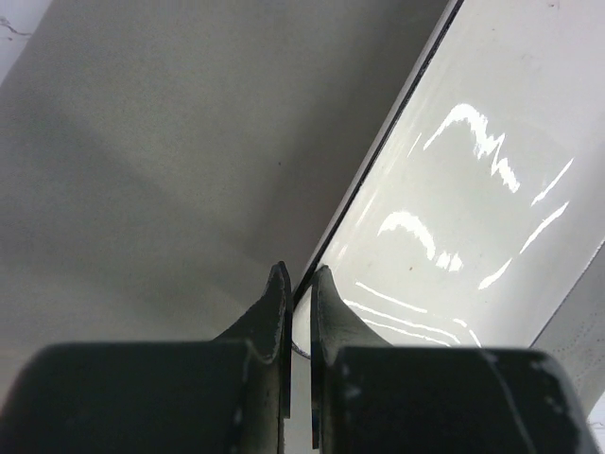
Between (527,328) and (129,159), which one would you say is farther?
(527,328)

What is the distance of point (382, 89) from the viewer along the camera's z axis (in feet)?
0.554

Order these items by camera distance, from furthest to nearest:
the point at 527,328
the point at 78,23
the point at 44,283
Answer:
1. the point at 527,328
2. the point at 44,283
3. the point at 78,23

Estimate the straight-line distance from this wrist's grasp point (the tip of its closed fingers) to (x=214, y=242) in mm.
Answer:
49

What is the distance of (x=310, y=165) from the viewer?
0.172m

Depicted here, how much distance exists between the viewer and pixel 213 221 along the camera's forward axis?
169mm

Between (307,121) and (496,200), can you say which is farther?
(496,200)

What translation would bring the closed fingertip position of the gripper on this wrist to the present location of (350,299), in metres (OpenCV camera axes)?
(0.024, 0.018, 0.044)

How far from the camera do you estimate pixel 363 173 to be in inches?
7.02

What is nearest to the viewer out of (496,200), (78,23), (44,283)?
(78,23)

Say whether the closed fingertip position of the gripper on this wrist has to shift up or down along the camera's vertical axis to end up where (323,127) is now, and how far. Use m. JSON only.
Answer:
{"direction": "up", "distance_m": 0.064}

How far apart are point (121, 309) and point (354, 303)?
0.114 metres

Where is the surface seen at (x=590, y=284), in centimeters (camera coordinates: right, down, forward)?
(18.1, 3.6, 23.4)

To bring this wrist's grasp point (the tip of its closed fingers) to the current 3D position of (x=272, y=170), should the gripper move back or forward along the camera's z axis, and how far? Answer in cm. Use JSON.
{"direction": "forward", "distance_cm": 1.9}

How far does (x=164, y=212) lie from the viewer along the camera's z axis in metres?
0.163

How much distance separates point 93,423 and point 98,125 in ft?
0.481

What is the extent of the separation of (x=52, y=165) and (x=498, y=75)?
199mm

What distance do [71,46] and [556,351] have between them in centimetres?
31.6

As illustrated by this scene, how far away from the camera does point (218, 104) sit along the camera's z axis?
15.5 centimetres

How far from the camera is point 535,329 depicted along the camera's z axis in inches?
9.25

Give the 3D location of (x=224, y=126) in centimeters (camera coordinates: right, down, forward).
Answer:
(-3.6, -4.4, 15.8)

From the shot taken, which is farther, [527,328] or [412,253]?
[527,328]

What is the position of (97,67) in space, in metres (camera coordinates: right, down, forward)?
(-0.081, -0.062, 0.141)

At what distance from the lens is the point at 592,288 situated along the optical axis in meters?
0.236

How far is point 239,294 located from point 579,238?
19.9 cm

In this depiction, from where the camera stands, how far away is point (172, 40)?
145mm

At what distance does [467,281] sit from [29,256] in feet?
0.707
